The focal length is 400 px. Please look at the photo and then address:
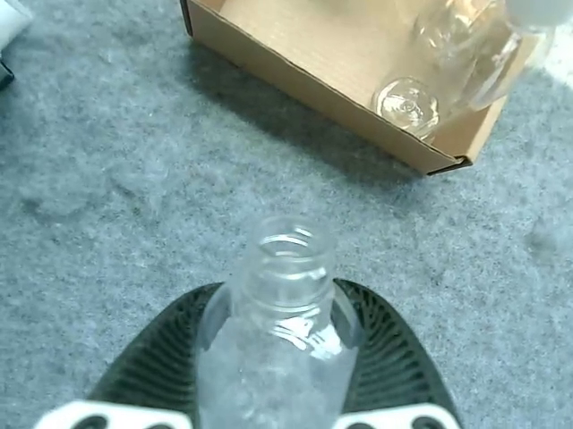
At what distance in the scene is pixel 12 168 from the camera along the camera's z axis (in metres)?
0.195

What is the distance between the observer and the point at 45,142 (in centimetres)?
19.8

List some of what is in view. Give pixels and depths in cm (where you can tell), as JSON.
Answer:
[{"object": "clear bottle", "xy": [282, 259]}, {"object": "box", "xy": [295, 75], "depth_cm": 18.4}]

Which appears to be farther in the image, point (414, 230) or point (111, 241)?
point (414, 230)

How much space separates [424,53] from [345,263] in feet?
0.413

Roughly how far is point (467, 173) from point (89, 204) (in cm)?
20.1

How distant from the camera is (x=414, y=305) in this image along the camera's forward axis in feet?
0.715

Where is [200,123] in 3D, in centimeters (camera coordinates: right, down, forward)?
(-5.0, -4.8, 20.9)

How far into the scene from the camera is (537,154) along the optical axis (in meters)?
0.235

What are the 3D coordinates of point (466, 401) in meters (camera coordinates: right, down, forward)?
(0.091, 0.101, 0.218)

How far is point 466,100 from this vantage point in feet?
0.705

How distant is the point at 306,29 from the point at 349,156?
73 millimetres

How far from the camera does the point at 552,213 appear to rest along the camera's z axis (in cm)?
23.3

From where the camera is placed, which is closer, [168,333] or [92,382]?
[168,333]

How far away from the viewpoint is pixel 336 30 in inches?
8.73

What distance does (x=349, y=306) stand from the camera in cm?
11.1

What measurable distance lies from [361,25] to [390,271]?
0.136 meters
